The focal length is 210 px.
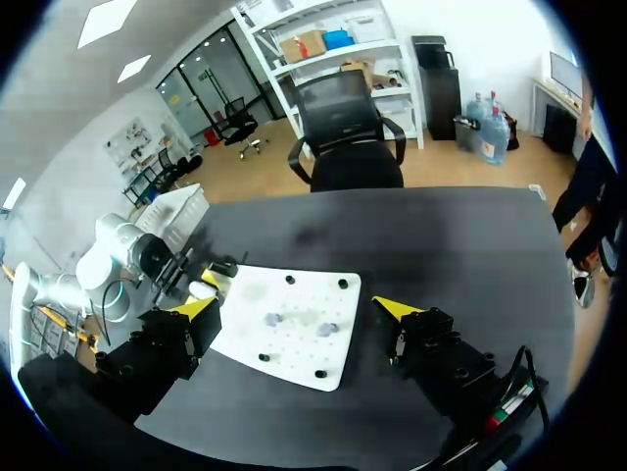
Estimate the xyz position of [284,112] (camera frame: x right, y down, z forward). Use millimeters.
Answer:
(-324, -2162, 3426)

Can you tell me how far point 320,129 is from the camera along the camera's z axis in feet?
3.681

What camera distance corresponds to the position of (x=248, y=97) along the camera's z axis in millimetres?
3255

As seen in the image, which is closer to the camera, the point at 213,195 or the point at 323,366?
the point at 323,366

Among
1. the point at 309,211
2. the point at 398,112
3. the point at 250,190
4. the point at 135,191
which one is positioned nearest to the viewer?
the point at 309,211

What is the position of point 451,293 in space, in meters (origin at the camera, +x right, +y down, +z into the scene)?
(0.187, 0.082, 0.201)

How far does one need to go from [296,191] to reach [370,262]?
5.196 feet

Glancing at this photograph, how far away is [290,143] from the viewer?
2566 millimetres

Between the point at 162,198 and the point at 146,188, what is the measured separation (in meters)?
3.198

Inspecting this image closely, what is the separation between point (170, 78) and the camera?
2748mm

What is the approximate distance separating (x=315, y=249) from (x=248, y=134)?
8.874 feet

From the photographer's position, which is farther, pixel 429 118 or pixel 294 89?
pixel 429 118

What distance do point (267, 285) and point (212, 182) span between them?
2.876 meters

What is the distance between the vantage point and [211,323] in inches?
3.57

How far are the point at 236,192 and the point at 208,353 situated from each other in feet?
7.027

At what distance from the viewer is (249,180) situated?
91.24 inches

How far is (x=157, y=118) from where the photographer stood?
3124 mm

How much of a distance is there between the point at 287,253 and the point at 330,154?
100.8 cm

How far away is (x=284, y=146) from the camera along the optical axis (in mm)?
2583

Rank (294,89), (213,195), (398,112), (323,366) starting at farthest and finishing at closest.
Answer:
1. (213,195)
2. (398,112)
3. (294,89)
4. (323,366)

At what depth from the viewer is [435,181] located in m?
1.266

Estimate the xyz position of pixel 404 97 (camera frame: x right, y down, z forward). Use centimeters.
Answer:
(91.7, -117.8, 142.7)

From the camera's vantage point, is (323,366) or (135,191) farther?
(135,191)
